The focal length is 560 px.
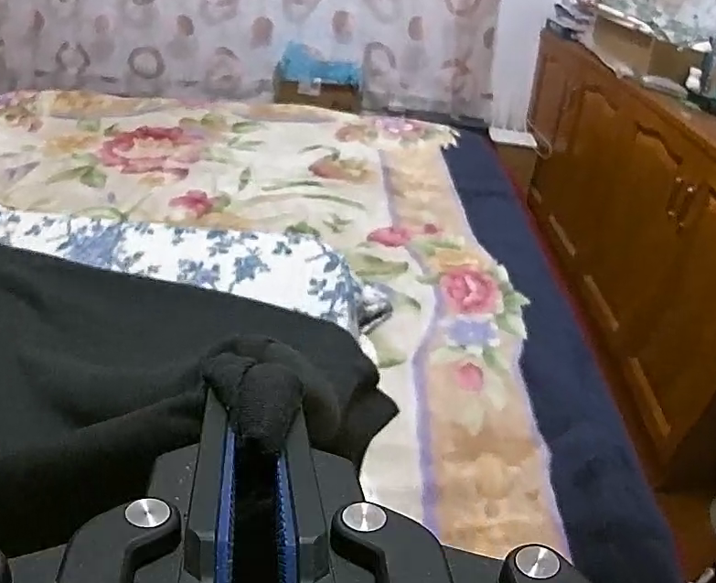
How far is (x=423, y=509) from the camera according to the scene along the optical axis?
22.48 inches

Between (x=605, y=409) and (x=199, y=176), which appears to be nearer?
(x=605, y=409)

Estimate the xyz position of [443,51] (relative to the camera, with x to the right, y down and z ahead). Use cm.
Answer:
(35.5, -89.5, 200.3)

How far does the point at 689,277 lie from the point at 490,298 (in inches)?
24.43

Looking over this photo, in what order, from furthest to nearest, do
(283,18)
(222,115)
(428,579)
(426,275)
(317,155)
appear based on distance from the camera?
(283,18), (222,115), (317,155), (426,275), (428,579)

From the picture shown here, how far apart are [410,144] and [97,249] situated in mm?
1073

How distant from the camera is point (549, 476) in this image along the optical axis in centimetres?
62.6

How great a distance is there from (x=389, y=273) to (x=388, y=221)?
17.7cm

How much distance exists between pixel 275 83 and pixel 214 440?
2.11 m

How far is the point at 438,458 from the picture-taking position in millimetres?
630

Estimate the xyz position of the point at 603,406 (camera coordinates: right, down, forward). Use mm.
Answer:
(352, 163, 737)

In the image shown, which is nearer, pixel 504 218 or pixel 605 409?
pixel 605 409

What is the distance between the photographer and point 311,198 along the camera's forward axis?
3.631 ft

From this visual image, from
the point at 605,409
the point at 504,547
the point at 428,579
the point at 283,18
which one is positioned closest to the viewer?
the point at 428,579

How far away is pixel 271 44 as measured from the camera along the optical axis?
1.99m

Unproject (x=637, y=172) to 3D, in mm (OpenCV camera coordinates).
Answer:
(784, -306, 1399)

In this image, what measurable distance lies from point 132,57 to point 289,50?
632 millimetres

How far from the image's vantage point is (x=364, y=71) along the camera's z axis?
6.732 ft

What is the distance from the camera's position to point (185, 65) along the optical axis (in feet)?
6.59

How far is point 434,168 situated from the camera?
1298 mm

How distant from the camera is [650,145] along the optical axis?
4.345 feet

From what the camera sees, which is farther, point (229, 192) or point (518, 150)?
point (518, 150)

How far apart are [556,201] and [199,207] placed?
55.83 inches
